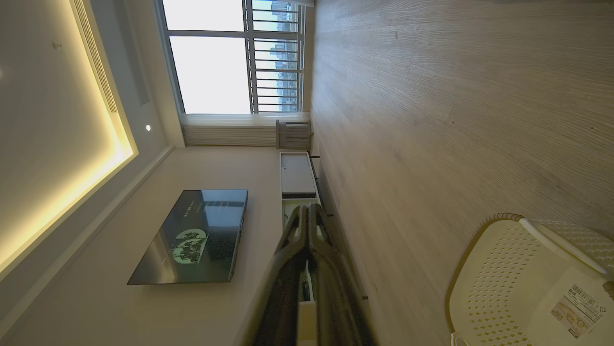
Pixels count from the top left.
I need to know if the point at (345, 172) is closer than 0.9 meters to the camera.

no

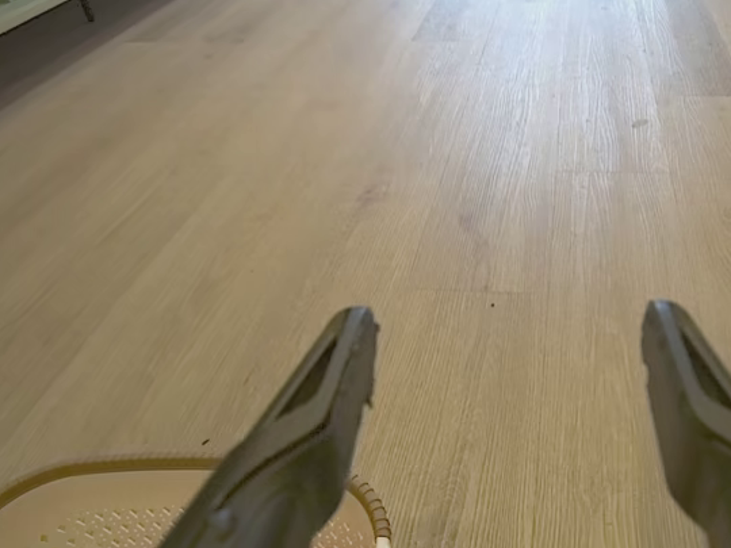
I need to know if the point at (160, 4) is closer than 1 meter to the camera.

no

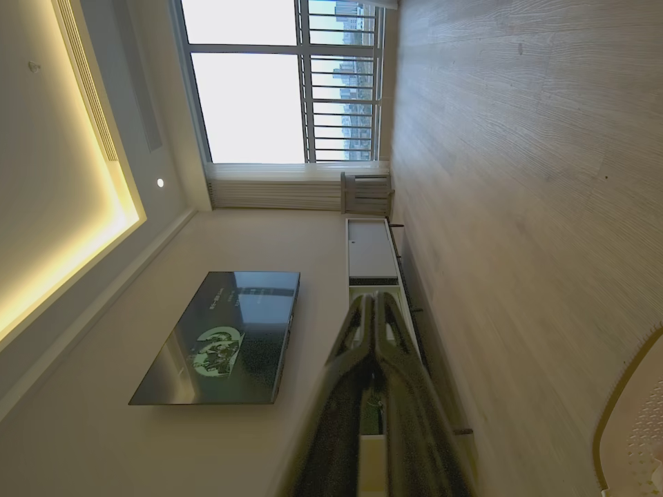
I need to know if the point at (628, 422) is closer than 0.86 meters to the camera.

yes

